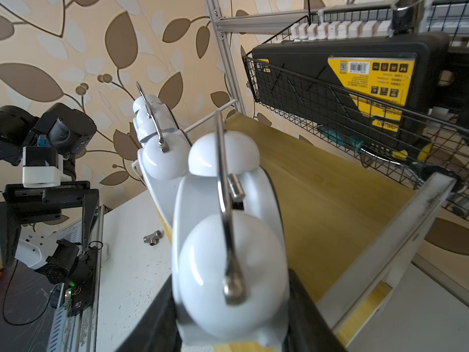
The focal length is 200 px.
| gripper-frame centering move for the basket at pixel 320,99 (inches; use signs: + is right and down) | [4.4, -2.1] |
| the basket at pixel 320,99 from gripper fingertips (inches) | 9.2 |
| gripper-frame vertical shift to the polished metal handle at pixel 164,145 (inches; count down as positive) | -1.5 |
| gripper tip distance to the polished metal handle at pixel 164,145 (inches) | 4.0 |
